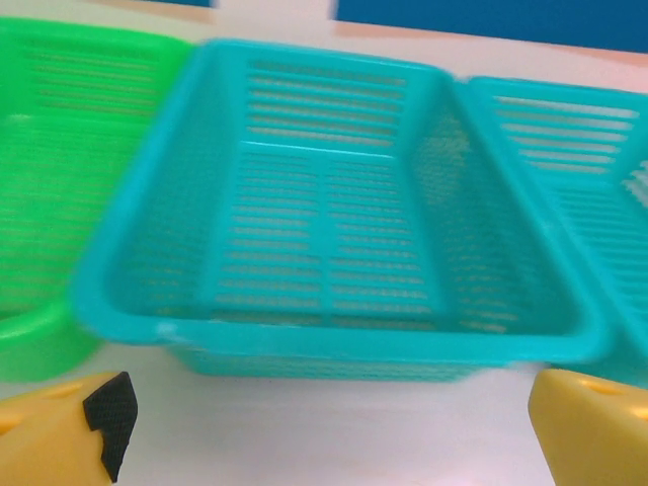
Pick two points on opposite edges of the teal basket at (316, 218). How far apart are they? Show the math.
Actual size ≈ 25.0 cm
Edge pixels: (114, 200), (544, 228)
Apparent size = sqrt((544 - 114)^2 + (228 - 200)^2) = 431 px
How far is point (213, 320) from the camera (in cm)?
28.4
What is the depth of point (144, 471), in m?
0.22
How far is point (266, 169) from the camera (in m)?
0.42
